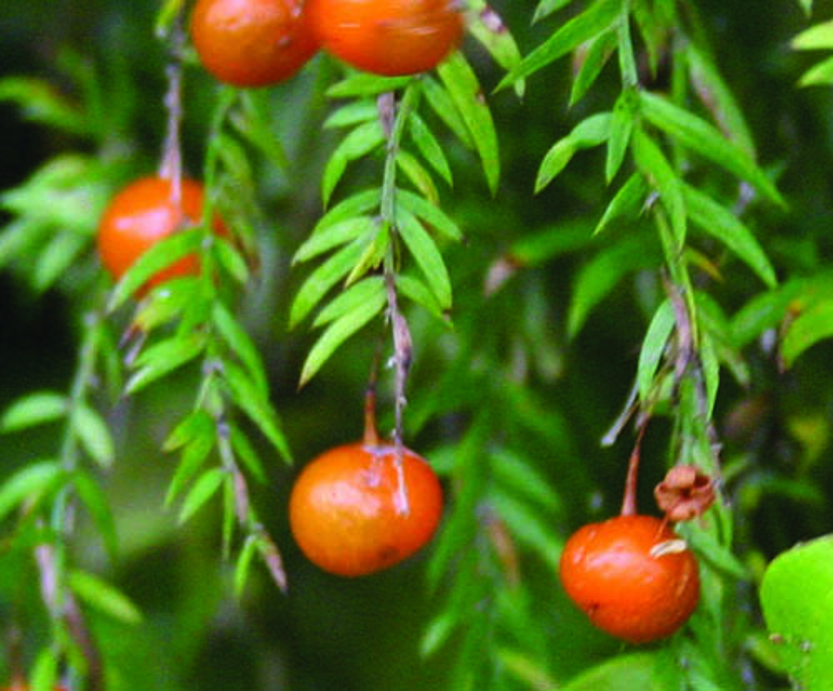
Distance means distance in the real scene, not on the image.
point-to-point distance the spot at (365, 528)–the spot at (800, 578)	3.1 cm
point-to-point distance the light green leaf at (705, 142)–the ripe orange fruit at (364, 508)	3.8 cm
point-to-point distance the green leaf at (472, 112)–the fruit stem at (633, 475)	3.0 cm
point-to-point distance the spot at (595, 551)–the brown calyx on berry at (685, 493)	0.8 cm
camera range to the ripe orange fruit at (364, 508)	14.4 cm
